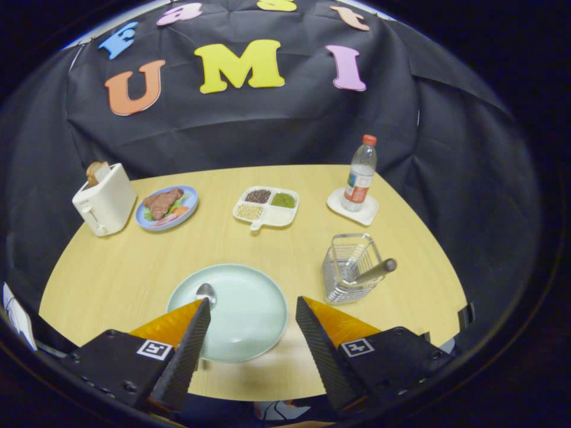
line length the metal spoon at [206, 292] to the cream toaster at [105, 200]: 14 inches
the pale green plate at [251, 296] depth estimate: 11 inches
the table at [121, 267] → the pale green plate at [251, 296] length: 12 inches
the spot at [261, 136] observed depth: 30 inches
